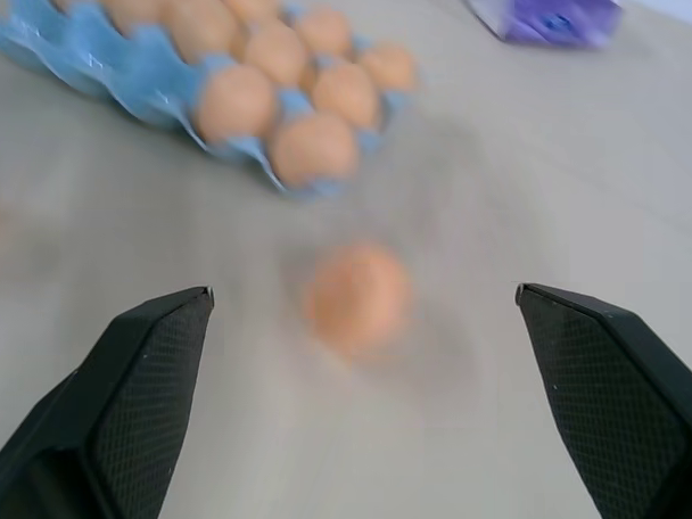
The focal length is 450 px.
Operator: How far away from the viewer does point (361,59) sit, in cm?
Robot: Roughly 29.8 centimeters
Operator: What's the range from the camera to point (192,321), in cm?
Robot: Roughly 9.2 centimeters
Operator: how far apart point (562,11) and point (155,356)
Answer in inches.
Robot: Roughly 20.9 inches
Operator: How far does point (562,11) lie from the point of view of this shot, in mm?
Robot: Roughly 453 millimeters
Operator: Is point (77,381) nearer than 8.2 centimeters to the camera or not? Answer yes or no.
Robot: Yes
